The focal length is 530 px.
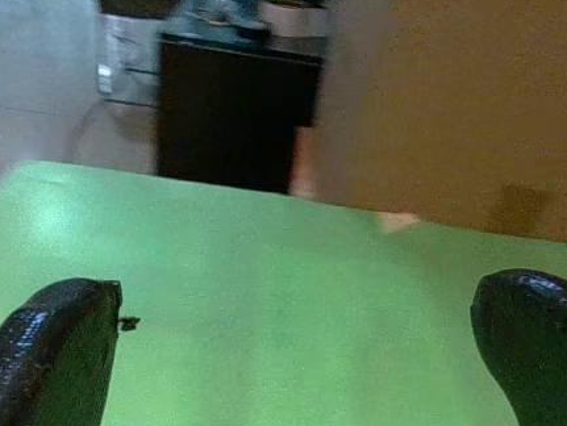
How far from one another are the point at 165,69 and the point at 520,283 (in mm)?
824

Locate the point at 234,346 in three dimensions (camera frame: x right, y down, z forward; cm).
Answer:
(-3.1, 8.4, 32.8)

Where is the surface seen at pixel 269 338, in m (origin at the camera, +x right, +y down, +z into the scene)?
(-0.010, 0.082, 0.340)

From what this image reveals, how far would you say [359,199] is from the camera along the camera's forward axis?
499 millimetres

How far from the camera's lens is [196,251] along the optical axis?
0.40 m

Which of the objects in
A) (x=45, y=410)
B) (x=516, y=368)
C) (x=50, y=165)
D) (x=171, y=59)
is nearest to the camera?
(x=45, y=410)

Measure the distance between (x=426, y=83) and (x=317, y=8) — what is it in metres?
0.54

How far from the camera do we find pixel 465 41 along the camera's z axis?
1.393 ft

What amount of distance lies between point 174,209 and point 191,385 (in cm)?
18.4

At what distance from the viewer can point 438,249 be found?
47.0 cm

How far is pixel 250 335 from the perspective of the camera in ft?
1.11

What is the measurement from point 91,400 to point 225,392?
0.751ft

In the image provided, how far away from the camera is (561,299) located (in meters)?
0.08

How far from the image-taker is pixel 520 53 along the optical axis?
42.8 cm

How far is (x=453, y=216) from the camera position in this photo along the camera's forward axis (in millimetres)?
505

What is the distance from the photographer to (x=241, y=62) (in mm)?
840

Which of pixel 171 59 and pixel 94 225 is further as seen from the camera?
pixel 171 59

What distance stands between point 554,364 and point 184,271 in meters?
0.32

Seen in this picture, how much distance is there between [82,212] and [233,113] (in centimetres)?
48.9

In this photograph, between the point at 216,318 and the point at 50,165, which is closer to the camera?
the point at 216,318

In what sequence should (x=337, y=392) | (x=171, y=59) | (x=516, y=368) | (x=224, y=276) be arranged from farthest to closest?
(x=171, y=59) → (x=224, y=276) → (x=337, y=392) → (x=516, y=368)

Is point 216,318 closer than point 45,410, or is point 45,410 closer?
point 45,410

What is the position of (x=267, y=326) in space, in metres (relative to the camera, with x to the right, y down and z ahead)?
(-0.011, 0.076, 0.349)
